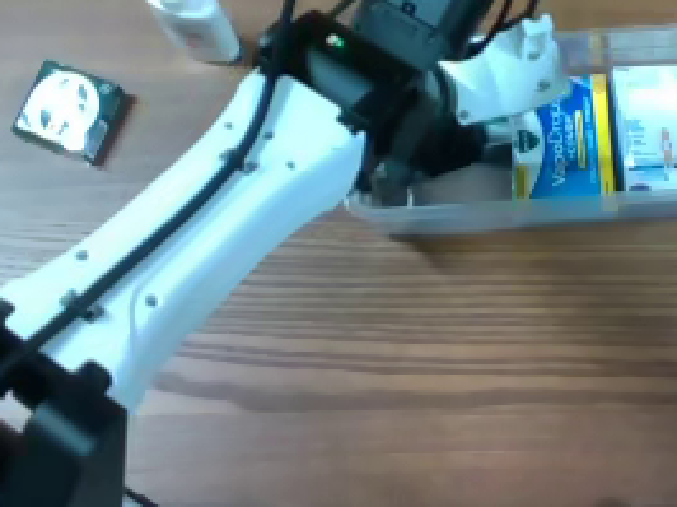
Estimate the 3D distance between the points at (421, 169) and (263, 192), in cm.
24.5
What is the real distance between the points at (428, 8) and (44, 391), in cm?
27.6
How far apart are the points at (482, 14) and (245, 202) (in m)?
0.207
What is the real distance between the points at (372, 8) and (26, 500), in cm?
30.4
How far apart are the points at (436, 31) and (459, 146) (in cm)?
13.8
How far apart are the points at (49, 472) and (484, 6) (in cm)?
34.1
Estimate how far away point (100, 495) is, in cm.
43.3
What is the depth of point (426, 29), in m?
0.614
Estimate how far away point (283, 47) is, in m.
0.559
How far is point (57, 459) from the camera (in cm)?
40.8
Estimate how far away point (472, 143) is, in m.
0.735
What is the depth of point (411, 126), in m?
0.585
